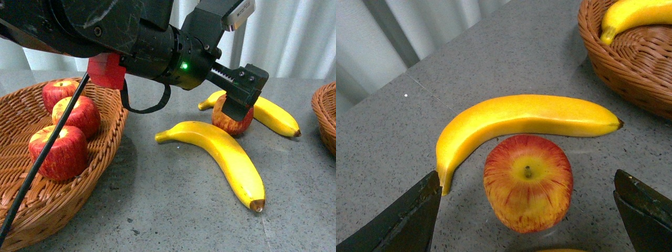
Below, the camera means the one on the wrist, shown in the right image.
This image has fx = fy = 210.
Along the camera's viewing axis, the apple near (x=527, y=181) is 14.0 centimeters out.
On the wrist cam picture, the apple near (x=527, y=181) is away from where the fingers aim, vertically, by 3.1 centimeters down.
Taken left-right from the claw, the apple near (x=527, y=181) is located 0.7 centimeters right.
